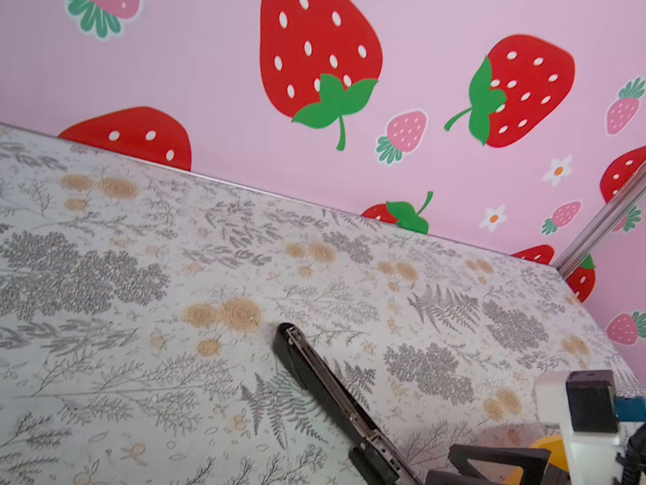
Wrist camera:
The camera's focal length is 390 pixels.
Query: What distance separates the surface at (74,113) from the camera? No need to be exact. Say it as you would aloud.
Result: Fifty-seven centimetres
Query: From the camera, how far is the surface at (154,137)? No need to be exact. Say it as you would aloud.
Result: Sixty centimetres
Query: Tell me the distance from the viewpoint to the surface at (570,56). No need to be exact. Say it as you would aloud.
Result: Sixty-one centimetres
